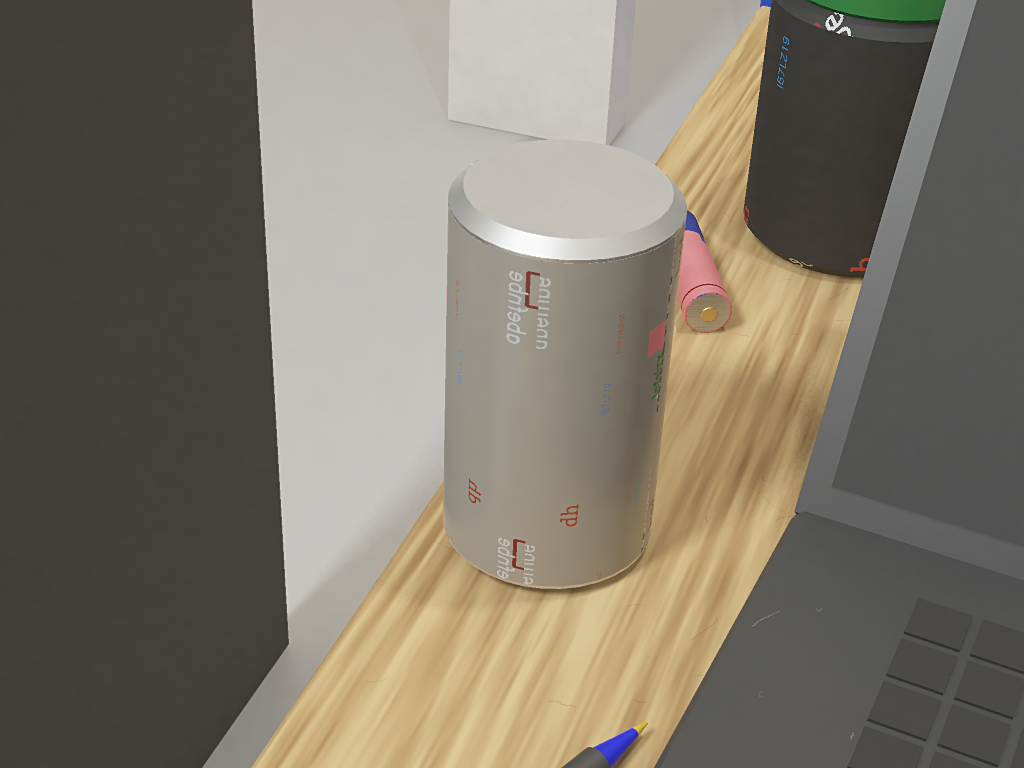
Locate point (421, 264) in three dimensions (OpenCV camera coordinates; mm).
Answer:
(-103, -135, 1837)

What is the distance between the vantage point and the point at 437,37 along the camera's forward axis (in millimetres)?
2371

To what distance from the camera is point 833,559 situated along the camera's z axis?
489 millimetres

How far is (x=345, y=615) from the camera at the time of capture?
1360 mm

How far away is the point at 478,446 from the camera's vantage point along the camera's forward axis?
0.466m

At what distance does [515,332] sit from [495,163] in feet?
0.170

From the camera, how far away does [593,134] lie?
207.4 cm

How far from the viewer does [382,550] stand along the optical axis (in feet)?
4.691

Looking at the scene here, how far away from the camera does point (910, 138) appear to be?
501 millimetres

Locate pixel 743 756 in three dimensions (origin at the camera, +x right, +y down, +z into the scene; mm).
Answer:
(60, 97, 423)

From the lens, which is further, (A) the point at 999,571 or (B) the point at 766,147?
(B) the point at 766,147

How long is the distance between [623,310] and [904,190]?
120 mm

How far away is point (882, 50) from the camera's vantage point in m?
0.590

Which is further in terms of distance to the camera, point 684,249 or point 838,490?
point 684,249

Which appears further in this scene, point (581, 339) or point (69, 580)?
point (69, 580)

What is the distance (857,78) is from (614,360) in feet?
0.699

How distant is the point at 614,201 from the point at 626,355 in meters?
0.042

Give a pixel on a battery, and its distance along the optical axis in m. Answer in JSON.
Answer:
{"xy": [701, 284], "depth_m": 0.607}
